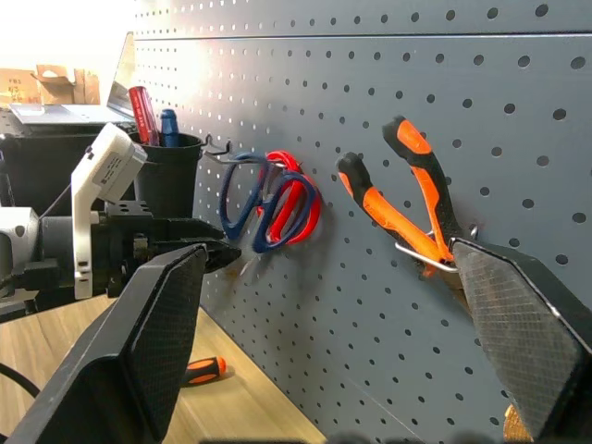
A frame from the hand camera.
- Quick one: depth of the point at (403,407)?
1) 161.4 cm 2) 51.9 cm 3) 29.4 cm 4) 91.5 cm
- 3
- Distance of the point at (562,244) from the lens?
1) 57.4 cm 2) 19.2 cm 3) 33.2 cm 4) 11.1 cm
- 2
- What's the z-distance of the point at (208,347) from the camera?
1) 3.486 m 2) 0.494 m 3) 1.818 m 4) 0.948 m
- 2
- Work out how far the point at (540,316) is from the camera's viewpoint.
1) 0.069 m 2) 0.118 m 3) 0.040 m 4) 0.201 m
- 1
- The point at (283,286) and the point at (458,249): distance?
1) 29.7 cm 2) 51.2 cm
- 1
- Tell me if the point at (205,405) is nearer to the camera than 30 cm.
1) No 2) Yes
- 1
